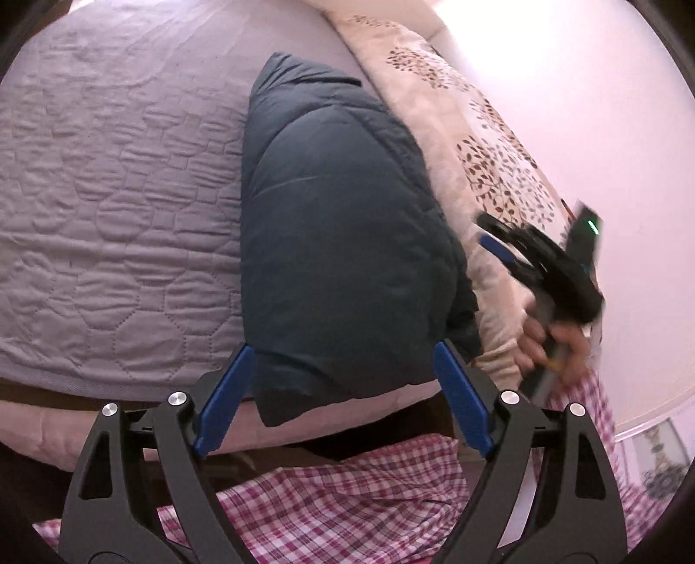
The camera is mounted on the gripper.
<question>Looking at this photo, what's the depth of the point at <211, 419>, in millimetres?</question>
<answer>68 mm</answer>
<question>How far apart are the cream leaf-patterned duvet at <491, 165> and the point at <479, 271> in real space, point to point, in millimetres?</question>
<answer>388 mm</answer>
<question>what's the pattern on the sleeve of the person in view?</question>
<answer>it has a checked pattern.</answer>
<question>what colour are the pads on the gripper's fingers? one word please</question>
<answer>blue</answer>
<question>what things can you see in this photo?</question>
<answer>a bed, bedding, a dark puffy item, a person's arm, a hand-held device, gripper jaws, a wall</answer>
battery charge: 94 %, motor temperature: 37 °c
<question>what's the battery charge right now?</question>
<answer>the battery charge is 94 %.</answer>
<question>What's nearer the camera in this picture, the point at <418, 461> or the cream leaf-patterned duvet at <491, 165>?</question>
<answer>The point at <418, 461></answer>
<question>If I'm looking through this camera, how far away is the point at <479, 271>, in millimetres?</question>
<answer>483 mm</answer>
